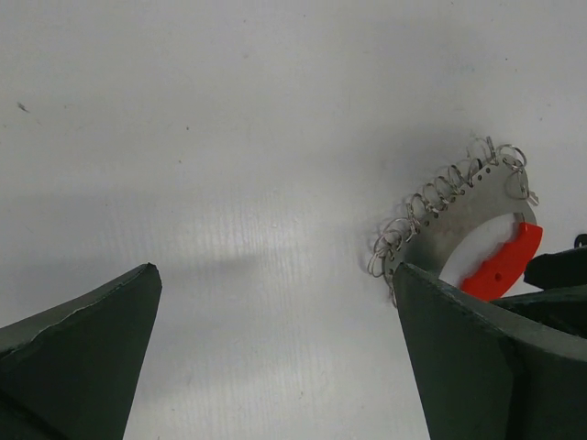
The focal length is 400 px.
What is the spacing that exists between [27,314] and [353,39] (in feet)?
0.90

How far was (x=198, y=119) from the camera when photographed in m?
0.25

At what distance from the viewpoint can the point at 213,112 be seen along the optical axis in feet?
0.83

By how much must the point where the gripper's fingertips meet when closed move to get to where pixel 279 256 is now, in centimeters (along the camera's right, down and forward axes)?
(-0.4, 0.4, 11.0)

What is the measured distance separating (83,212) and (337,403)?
7.87 inches

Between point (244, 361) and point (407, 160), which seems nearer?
point (244, 361)

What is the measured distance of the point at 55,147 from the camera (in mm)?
222

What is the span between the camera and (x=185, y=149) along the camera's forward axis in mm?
245

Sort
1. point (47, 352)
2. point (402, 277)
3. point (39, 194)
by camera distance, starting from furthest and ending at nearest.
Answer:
1. point (39, 194)
2. point (402, 277)
3. point (47, 352)

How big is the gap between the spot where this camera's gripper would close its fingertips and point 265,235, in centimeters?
10.9

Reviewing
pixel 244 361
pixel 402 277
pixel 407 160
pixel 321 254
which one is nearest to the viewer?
pixel 402 277

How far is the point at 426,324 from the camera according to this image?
0.386 ft

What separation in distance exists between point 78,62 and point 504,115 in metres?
0.32

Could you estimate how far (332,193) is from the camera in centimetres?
27.4

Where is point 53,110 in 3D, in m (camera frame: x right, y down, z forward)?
(-0.138, -0.063, 0.223)

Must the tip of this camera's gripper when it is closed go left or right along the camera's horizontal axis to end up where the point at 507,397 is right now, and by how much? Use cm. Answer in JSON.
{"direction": "right", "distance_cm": 4.7}

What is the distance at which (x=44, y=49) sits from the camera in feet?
0.74

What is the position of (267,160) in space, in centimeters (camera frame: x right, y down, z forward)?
(-1.7, -3.9, 26.1)

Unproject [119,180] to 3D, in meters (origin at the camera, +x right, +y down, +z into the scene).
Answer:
(-0.103, -0.023, 0.231)

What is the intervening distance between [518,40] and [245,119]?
0.827 feet

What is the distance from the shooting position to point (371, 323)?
27.6cm

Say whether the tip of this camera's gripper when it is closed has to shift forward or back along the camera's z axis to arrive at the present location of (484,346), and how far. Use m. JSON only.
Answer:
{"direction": "back", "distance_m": 0.064}

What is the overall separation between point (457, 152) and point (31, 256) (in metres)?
0.30

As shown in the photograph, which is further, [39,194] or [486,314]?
[39,194]

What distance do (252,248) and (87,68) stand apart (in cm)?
14.6

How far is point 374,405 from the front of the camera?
0.894 feet

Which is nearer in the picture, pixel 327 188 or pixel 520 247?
pixel 327 188
